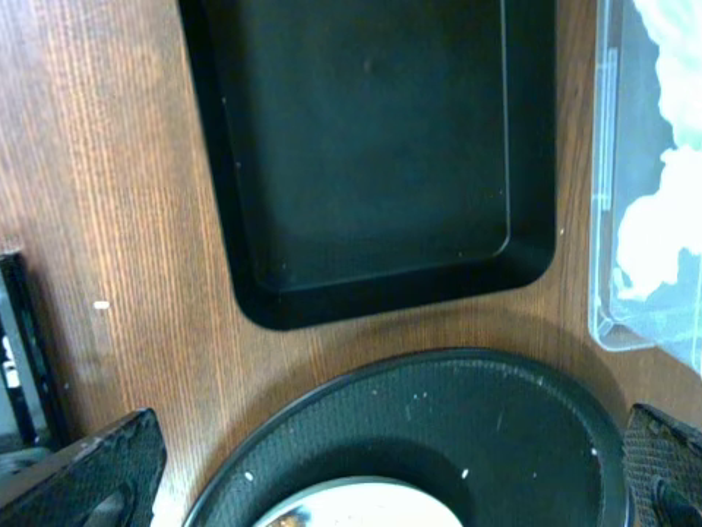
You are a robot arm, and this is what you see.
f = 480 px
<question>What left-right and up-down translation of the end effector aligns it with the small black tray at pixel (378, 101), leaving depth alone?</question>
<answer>left: 1.2 cm / up: 3.5 cm</answer>
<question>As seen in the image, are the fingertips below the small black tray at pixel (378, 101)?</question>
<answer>yes</answer>
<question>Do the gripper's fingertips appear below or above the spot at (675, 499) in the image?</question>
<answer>above</answer>
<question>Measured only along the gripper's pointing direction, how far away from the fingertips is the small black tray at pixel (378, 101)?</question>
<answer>approximately 22.2 cm</answer>
